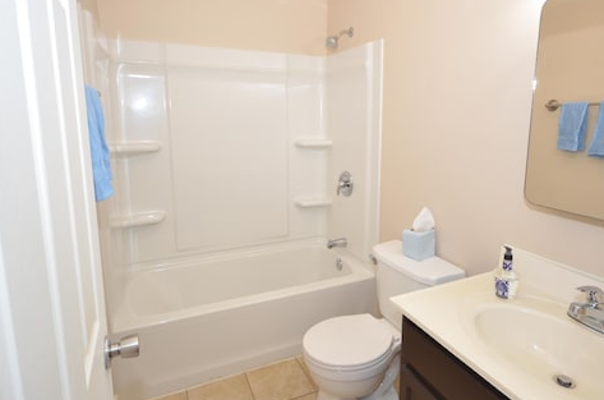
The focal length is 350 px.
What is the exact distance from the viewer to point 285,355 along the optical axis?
224cm

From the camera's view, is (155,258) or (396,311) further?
(155,258)

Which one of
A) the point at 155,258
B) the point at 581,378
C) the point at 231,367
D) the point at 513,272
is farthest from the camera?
the point at 155,258

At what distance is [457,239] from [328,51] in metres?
1.80

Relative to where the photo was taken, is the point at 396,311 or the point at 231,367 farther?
the point at 231,367

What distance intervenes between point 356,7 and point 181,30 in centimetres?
119

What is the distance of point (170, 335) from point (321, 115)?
1844mm

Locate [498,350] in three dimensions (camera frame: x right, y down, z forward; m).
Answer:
(0.58, 0.44, 1.02)

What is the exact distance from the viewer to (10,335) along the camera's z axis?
35 centimetres

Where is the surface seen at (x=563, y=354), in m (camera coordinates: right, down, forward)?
(0.80, 0.47, 1.06)

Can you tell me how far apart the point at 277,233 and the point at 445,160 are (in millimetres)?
1566

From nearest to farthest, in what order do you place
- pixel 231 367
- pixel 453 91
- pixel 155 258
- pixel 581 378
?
pixel 581 378, pixel 453 91, pixel 231 367, pixel 155 258

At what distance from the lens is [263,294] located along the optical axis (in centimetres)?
214

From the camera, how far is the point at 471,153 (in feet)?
4.94

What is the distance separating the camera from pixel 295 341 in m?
2.23

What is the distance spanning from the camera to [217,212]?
267 cm

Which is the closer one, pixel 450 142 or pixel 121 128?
pixel 450 142

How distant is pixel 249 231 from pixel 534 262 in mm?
1970

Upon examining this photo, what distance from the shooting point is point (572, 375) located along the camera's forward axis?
102 cm

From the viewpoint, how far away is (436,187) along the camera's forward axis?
1729 mm

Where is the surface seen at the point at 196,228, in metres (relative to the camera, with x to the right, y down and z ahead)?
(-0.76, 0.19, 2.62)

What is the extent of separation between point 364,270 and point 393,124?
985mm

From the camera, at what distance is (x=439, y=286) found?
52.4 inches
